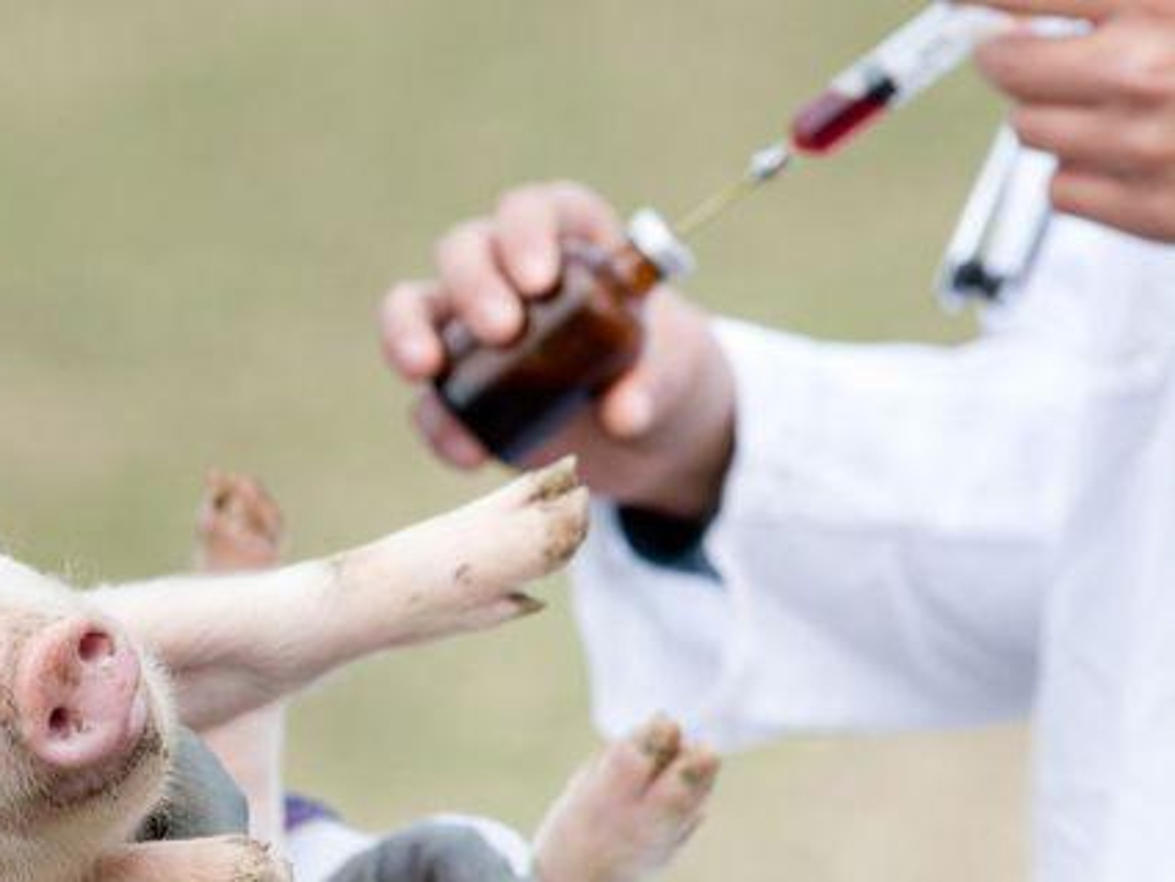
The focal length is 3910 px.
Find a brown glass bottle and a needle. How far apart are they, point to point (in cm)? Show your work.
Brown glass bottle: pixel (562, 344), depth ≈ 126.2 cm
Needle: pixel (736, 189), depth ≈ 130.6 cm
Difference across the image ≈ 8.1 cm
Depth difference = 130.6 − 126.2 = 4.4 cm
Distance = √(difference across the image² + depth difference²) = √(8.1² + 4.4²) = 9.2 cm
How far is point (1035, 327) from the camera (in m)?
1.398
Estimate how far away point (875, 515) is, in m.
1.393
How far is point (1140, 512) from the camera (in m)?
1.231
